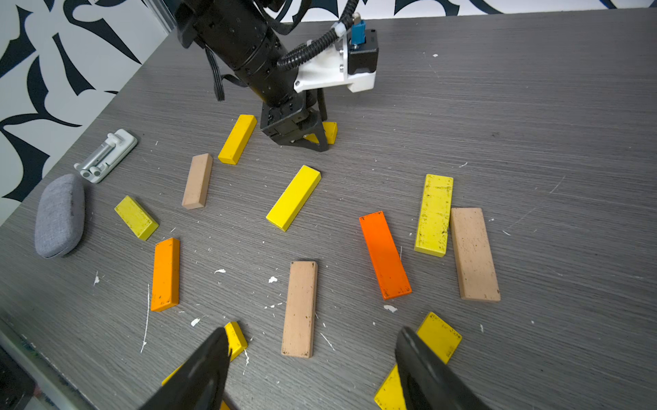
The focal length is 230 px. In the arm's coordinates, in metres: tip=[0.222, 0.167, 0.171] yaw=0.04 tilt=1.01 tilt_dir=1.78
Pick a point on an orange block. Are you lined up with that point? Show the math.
Orange block: pixel (391, 274)
Going straight down, the gripper lands at: (359, 344)
Offset right in the picture: about 0.038 m
Offset up in the picture: about 0.059 m
Picture right, in the arm's axes = (cos(yaw), sin(yaw)) = (cos(0.04), sin(0.04)) = (0.999, 0.040)
Picture up, in the arm's axes = (-sin(yaw), cos(yaw)) = (-0.040, 0.999)
Move = offset right * picture right + offset up * picture up = 0.038 * (0.999, 0.040) + 0.059 * (-0.040, 0.999) = (0.036, 0.060) m
Goal = tip + move = (0.222, 0.167) + (0.036, 0.060) = (0.258, 0.227) m
Distance to move = sqrt(0.036^2 + 0.060^2) = 0.070 m
Lined up (within 0.02 m)? 0.070 >= 0.02, so no
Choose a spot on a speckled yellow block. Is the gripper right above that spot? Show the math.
Speckled yellow block: pixel (436, 197)
Going straight down, the gripper lands at: (359, 344)
Offset right in the picture: about 0.100 m
Offset up in the picture: about 0.136 m
Picture right, in the arm's axes = (cos(yaw), sin(yaw)) = (cos(0.04), sin(0.04)) = (0.999, 0.040)
Picture up, in the arm's axes = (-sin(yaw), cos(yaw)) = (-0.040, 0.999)
Move = offset right * picture right + offset up * picture up = 0.100 * (0.999, 0.040) + 0.136 * (-0.040, 0.999) = (0.094, 0.140) m
Goal = tip + move = (0.222, 0.167) + (0.094, 0.140) = (0.316, 0.307) m
Distance to move = sqrt(0.094^2 + 0.140^2) = 0.169 m
Lined up (within 0.02 m)? 0.169 >= 0.02, so no
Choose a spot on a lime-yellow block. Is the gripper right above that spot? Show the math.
Lime-yellow block: pixel (288, 205)
Going straight down, the gripper lands at: (359, 344)
Offset right in the picture: about -0.078 m
Offset up in the picture: about 0.148 m
Picture right, in the arm's axes = (cos(yaw), sin(yaw)) = (cos(0.04), sin(0.04)) = (0.999, 0.040)
Picture up, in the arm's axes = (-sin(yaw), cos(yaw)) = (-0.040, 0.999)
Move = offset right * picture right + offset up * picture up = -0.078 * (0.999, 0.040) + 0.148 * (-0.040, 0.999) = (-0.084, 0.145) m
Goal = tip + move = (0.222, 0.167) + (-0.084, 0.145) = (0.138, 0.312) m
Distance to move = sqrt((-0.084)^2 + 0.145^2) = 0.168 m
Lined up (within 0.02 m)? 0.168 >= 0.02, so no
